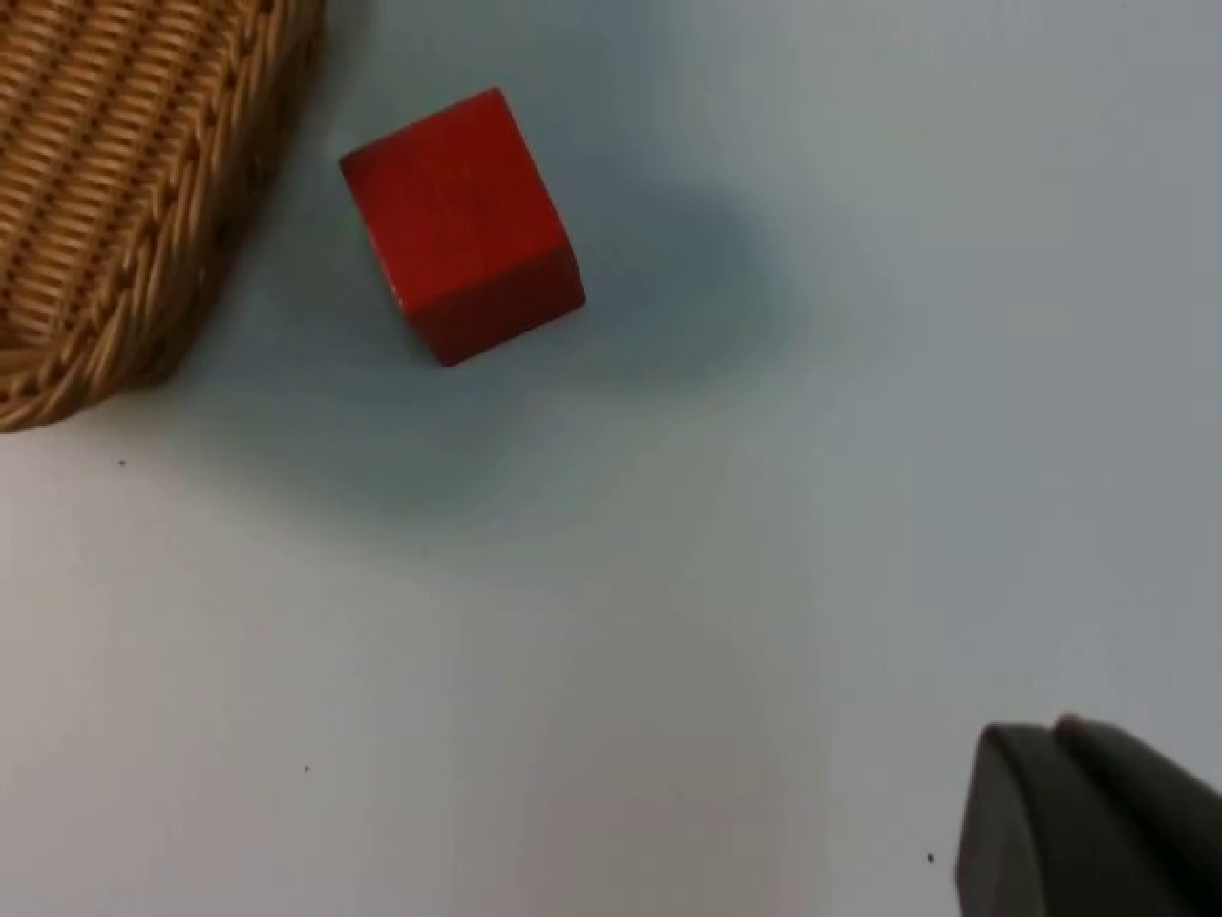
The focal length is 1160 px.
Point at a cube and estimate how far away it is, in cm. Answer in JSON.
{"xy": [457, 220], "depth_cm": 30.7}
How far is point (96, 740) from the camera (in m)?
0.342
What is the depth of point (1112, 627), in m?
0.318
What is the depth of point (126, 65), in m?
0.374
